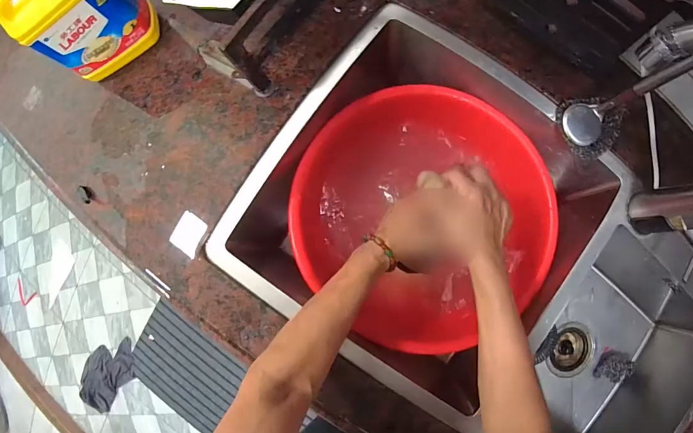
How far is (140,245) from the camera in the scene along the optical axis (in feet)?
1.597

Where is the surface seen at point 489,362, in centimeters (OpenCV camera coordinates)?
(15.0, 15.0, 37.1)

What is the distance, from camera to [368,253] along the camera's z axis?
45.9 cm

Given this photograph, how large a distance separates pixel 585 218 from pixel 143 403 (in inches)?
62.96

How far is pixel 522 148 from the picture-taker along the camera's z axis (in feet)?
1.766

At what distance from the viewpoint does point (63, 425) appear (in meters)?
1.323

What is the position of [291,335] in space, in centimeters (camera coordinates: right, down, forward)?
(-5.6, 11.8, 37.8)

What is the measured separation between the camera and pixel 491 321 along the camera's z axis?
37.7 centimetres

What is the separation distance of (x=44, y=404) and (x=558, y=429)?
2112mm

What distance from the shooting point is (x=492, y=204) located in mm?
405

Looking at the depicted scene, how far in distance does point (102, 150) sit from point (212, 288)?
0.939ft

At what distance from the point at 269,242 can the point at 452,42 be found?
41.5cm

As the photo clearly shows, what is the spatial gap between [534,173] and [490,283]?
0.795 feet

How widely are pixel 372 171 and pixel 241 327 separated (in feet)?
1.040

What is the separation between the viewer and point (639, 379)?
556mm

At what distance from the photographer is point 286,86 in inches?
19.30

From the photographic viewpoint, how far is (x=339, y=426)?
1.436 ft

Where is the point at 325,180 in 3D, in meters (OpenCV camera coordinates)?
(-0.032, -0.056, 0.618)
